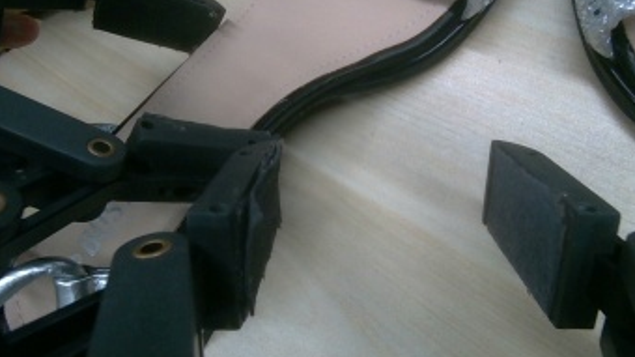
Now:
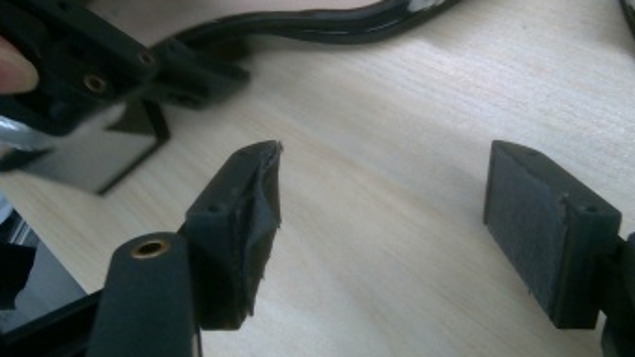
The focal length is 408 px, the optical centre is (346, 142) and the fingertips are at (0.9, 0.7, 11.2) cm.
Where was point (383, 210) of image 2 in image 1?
[374, 230]
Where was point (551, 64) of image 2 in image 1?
[524, 95]
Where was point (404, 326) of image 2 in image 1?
[394, 339]
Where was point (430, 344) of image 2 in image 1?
[418, 356]
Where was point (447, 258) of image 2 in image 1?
[434, 275]
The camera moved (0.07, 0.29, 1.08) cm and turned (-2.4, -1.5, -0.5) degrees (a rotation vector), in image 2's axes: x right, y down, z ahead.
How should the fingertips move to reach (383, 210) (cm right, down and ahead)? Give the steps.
Match in image 1: (374, 230)
Lens distortion: small
Corrected for the turn = (374, 230) rotated by (2.4, 1.5, 0.5) degrees = (384, 213)
Parallax in y = 213 − 210 = 3 px, too small to triangulate
Estimated depth ≈ 13.5 cm
Right of the camera = (x − centre x) × depth / focal length = (383 − 346) × 13.5 / 408 = 1.2 cm
Down from the camera = (y − centre y) × depth / focal length = (210 − 142) × 13.5 / 408 = 2.2 cm
From the fingertips = (right, down, depth) − fingertips = (1.2, 2.2, 13.5) − (0.9, 0.7, 11.2) = (0.3, 1.5, 2.3) cm
Would the fingertips close on that exact spot? no
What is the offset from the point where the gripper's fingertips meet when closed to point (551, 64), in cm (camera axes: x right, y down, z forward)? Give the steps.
Match in image 1: (524, 95)
Lens distortion: small
Corrected for the turn = (524, 95) rotated by (2.4, 1.5, 0.5) degrees = (538, 79)
Parallax in y = 79 − 64 = 15 px
Pixels from centre = 79 − 142 = -63 px
Depth = (focal length × move down − pixels from centre × move ahead) / parallax = (408 × 0.29 − (-63) × 1.08) / 15 = (118.32 − (-68.04)) / 15 = 186.36 / 15 = 12.4 cm
Right of the camera = (x − centre x) × depth / focal length = (551 − 346) × 12.4 / 408 = 6.2 cm
Down from the camera = (y − centre y) × depth / focal length = (64 − 142) × 12.4 / 408 = -2.4 cm
From the fingertips = (right, down, depth) − fingertips = (6.2, -2.4, 12.4) − (0.9, 0.7, 11.2) = (5.3, -3.1, 1.2) cm
Would the fingertips close on that exact spot? no
